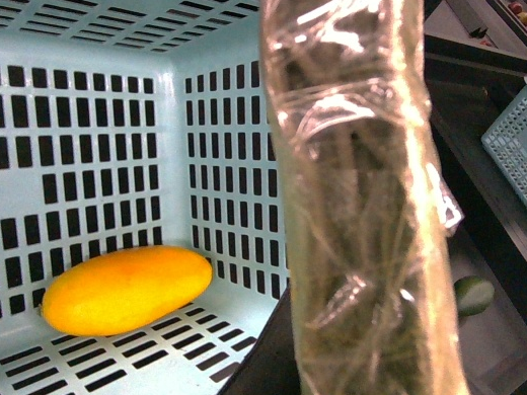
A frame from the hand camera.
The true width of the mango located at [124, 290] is 5.9 cm.
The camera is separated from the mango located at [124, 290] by 29.0 cm.
